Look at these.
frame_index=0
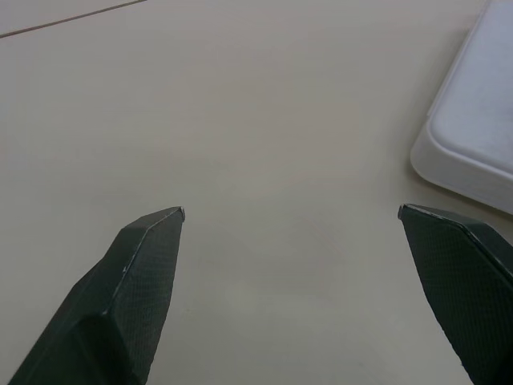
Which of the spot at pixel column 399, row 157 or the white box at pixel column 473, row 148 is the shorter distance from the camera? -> white box at pixel column 473, row 148
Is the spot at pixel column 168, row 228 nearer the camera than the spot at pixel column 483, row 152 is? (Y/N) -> Y
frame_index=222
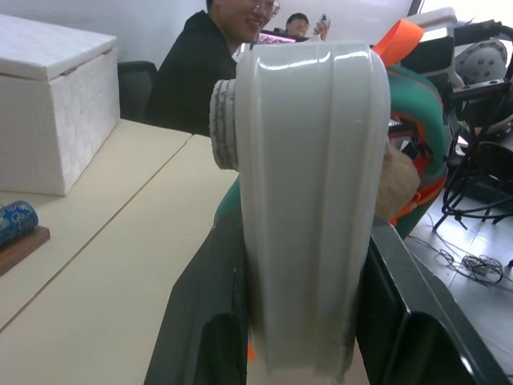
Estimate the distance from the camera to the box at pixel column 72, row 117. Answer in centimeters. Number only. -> 45.1
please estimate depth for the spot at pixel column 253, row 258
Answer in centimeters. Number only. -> 6.5
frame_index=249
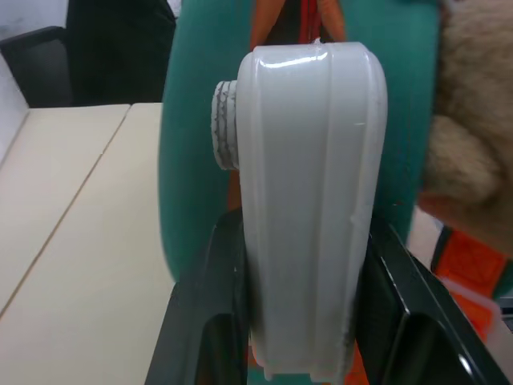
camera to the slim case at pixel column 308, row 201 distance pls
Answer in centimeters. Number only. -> 6.3
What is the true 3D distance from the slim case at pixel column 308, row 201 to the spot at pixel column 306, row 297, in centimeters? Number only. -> 2.3
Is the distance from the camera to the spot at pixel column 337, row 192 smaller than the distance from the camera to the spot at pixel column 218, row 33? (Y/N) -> Y
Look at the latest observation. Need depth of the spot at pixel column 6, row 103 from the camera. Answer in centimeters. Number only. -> 41.5
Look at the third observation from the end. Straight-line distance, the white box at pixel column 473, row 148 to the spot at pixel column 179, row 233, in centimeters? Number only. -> 14.0
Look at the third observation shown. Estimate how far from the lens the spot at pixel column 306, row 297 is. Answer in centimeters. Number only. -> 7.1
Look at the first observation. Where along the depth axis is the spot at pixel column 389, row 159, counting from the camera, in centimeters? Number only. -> 18.2
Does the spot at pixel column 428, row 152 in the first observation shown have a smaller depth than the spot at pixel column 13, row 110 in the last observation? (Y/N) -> Y
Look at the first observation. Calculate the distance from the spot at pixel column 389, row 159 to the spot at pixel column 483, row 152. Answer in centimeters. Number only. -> 4.6
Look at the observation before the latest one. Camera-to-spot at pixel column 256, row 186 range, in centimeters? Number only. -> 6.0
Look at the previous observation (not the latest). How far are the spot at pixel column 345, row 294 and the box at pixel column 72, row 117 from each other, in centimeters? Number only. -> 49.7
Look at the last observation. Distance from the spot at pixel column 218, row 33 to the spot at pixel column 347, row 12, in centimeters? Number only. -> 3.3
